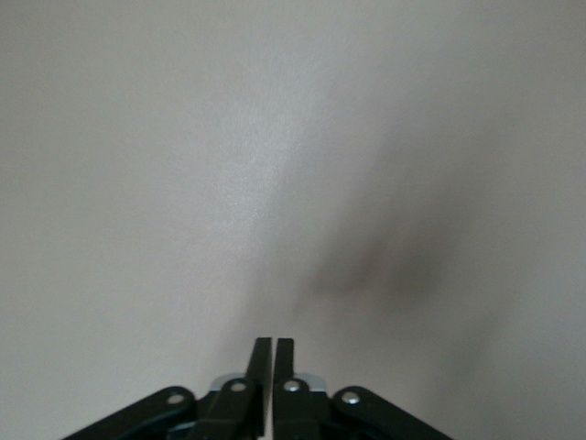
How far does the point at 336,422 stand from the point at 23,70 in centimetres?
25.6

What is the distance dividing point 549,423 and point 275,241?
0.204 metres

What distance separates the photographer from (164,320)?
224 millimetres

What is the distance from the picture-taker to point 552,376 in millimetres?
215

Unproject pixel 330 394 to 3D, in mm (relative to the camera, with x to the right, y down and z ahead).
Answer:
(22, 108, 224)

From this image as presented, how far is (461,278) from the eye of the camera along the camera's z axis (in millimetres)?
212

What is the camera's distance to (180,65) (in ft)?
0.682

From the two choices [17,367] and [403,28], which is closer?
[403,28]

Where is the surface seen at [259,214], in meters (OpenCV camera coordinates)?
(-0.022, -0.006, 0.214)

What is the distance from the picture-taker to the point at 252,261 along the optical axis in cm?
21.7

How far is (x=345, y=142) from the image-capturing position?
0.208 m

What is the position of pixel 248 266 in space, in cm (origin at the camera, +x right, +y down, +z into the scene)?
(-2.9, 2.6, 21.8)

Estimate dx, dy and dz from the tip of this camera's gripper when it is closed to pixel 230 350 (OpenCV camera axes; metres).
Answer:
(-0.031, 0.018, 0.060)

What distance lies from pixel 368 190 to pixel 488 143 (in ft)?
0.242

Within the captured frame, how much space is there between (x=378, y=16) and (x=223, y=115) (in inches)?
4.13

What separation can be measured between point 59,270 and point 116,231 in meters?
0.047

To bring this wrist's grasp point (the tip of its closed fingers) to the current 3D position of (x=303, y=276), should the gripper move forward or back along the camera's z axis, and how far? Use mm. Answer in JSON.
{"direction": "forward", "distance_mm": 53}

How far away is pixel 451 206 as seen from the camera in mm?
209

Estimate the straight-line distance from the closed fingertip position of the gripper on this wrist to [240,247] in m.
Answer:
0.075

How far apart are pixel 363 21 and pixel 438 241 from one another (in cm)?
13.4

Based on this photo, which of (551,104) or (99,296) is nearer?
(551,104)

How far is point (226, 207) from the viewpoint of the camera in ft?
0.705

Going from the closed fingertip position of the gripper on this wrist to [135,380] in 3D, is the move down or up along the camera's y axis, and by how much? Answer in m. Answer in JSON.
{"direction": "down", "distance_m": 0.040}

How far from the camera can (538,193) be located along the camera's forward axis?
0.674ft
